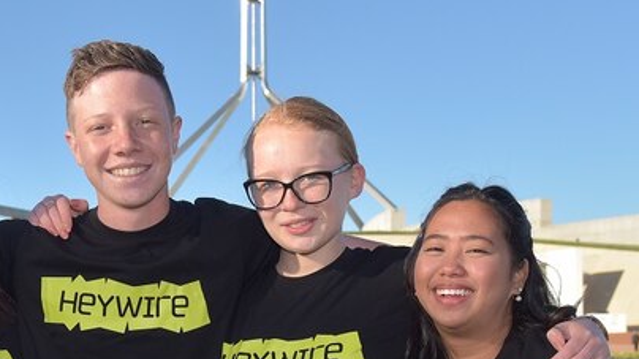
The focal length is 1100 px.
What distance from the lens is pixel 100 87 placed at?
9.66ft

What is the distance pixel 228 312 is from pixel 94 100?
0.68m

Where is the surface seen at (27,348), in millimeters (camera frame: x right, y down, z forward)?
(-759, 440, 2779)

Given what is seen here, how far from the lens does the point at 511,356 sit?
9.28ft

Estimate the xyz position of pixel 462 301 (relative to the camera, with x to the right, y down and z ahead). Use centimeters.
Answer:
(36, 31, 283)

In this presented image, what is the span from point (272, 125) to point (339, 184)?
0.82ft

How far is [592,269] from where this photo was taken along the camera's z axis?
31764 millimetres

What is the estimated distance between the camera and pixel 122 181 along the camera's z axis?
9.64 feet

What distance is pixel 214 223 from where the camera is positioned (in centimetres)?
313

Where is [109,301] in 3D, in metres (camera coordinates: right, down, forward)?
(-0.55, 0.32, 2.83)

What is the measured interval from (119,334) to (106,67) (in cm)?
72

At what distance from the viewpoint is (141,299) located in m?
2.85

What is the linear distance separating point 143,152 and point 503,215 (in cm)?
97

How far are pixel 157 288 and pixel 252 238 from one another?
38 centimetres

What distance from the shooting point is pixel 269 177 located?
3077 millimetres

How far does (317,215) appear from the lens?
3.05 metres

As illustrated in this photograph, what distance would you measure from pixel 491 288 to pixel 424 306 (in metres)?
0.17

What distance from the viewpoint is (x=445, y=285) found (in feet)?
9.34
